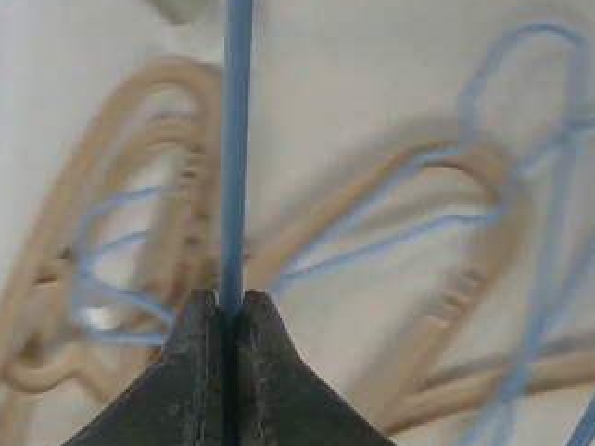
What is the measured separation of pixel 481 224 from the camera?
380 millimetres

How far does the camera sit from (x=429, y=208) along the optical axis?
0.394 metres

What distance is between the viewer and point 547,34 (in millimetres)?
394

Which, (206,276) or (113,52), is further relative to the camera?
(113,52)

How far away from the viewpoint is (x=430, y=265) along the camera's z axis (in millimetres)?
386

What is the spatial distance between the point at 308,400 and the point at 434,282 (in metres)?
0.296

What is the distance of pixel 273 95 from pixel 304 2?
0.195ft

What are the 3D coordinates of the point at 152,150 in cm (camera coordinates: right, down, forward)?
(-8.5, -4.2, 46.0)

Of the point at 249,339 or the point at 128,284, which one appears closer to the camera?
the point at 249,339

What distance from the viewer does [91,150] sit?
0.460 meters

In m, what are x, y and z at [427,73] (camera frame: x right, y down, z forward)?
(0.066, -0.078, 0.417)

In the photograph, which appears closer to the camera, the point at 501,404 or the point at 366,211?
the point at 501,404

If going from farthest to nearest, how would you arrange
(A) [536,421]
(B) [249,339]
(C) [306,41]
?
(C) [306,41] → (A) [536,421] → (B) [249,339]

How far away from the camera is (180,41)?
46.4 cm

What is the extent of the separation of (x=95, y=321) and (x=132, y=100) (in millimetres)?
129

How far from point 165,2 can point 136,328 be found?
178 millimetres

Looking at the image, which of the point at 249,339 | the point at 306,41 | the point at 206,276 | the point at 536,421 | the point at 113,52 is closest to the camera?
the point at 249,339

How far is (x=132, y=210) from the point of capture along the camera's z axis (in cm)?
45.7

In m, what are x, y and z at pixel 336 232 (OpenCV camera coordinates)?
(0.019, 0.005, 0.408)

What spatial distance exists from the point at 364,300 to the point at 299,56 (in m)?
0.151

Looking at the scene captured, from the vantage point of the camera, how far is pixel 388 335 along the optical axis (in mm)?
385

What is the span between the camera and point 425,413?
0.362 meters
